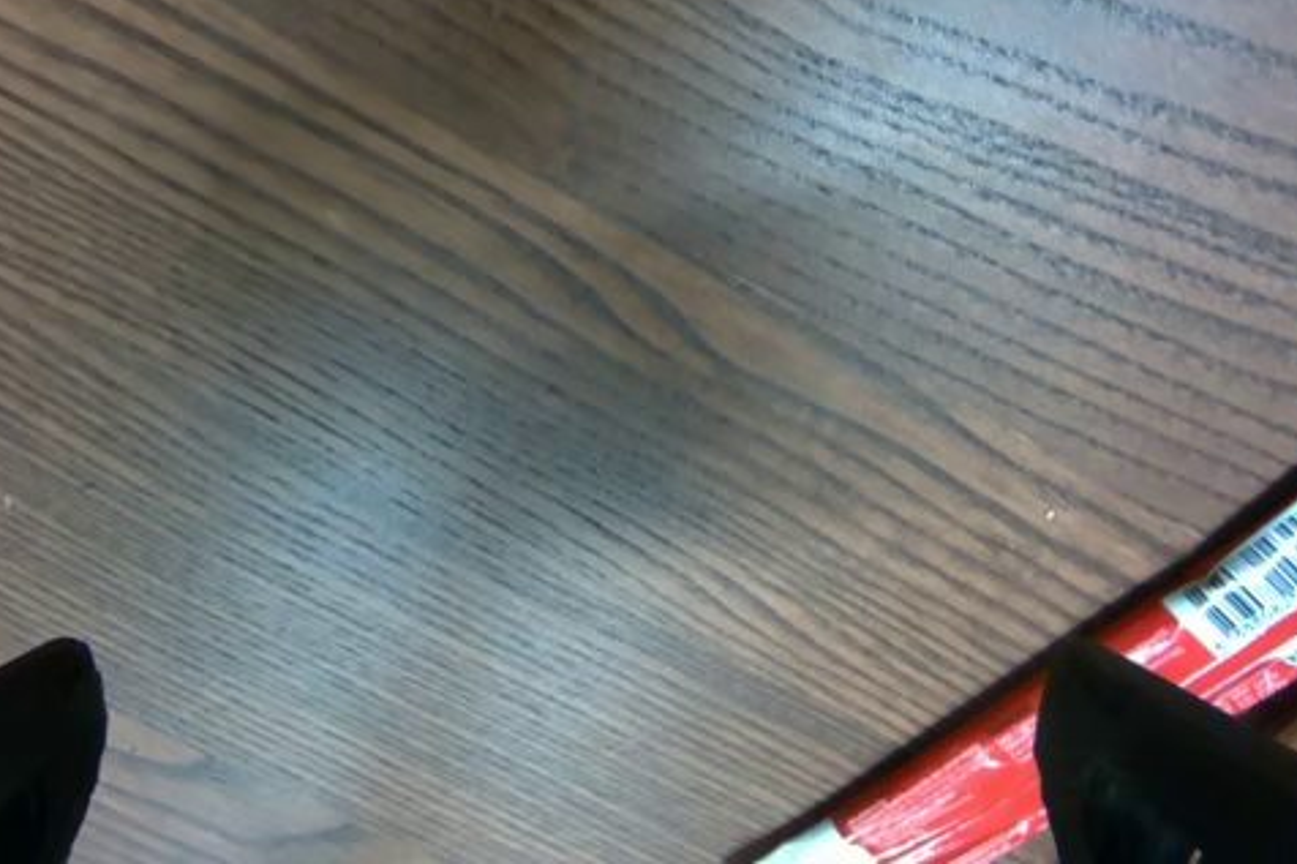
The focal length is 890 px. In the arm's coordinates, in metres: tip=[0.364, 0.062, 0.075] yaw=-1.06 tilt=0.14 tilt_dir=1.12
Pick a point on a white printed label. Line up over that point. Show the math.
White printed label: at (1290, 562)
Where the gripper would land: (586, 407)
Offset right in the image ≈ 0.133 m
Offset up in the image ≈ -0.023 m
Image right, in the arm's axes = (cos(yaw), sin(yaw)) = (cos(-1.06), sin(-1.06)) = (0.489, -0.872)
Image up, in the arm's axes = (-sin(yaw), cos(yaw)) = (0.872, 0.489)
Move = offset right × image right + offset up × image up = 0.133 × (0.489, -0.872) + (-0.023) × (0.872, 0.489) = (0.045, -0.127) m
New position = tip + move = (0.364, 0.062) + (0.045, -0.127) = (0.409, -0.065) m
Length of the move = √(0.045² + (-0.127)²) = 0.135 m
Lined up before the move (within 0.02 m)? 0.135 ≥ 0.02, so no
